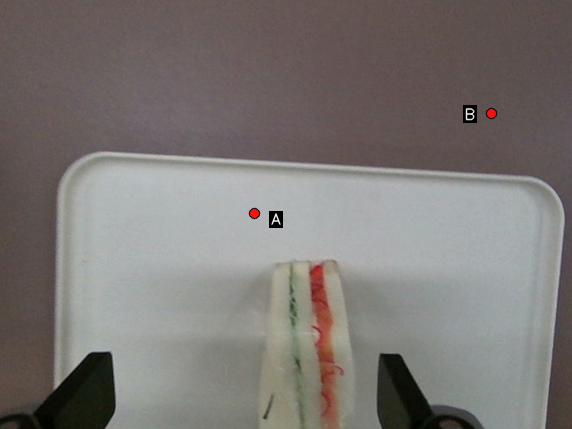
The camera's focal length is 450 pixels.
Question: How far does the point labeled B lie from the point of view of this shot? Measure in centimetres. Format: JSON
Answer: {"answer_cm": 35.1}

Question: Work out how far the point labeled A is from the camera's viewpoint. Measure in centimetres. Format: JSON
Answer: {"answer_cm": 33.7}

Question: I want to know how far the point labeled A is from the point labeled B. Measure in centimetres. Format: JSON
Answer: {"answer_cm": 20.1}

